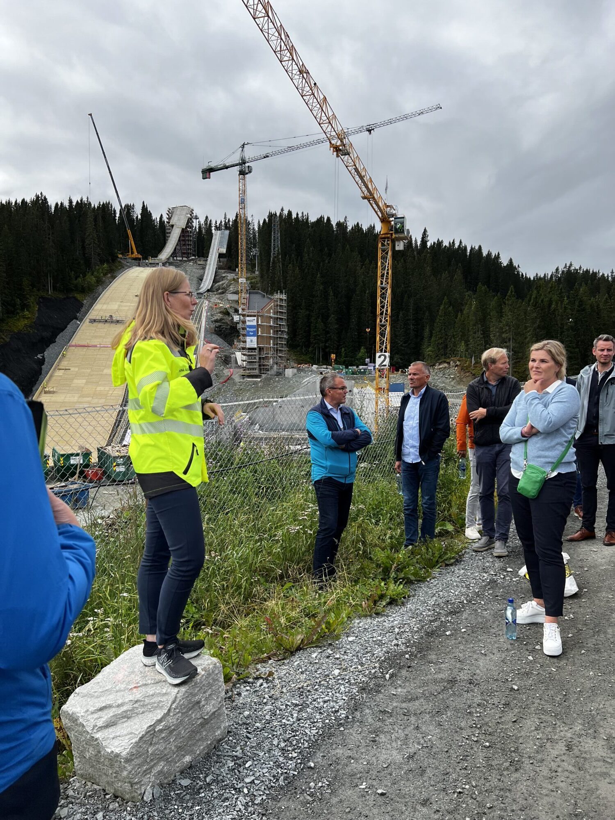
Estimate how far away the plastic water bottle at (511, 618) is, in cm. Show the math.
Opposite edges: (511, 597), (510, 640)
Physical size ≈ 28.8 cm
Size in pixels = √((511 − 510)² + (640 − 597)²) = 43 px
Focal length ≈ 550 px
Depth = focal length × physical size ÷ size in pixels = 550 × 28.8 ÷ 43 = 368.4 cm
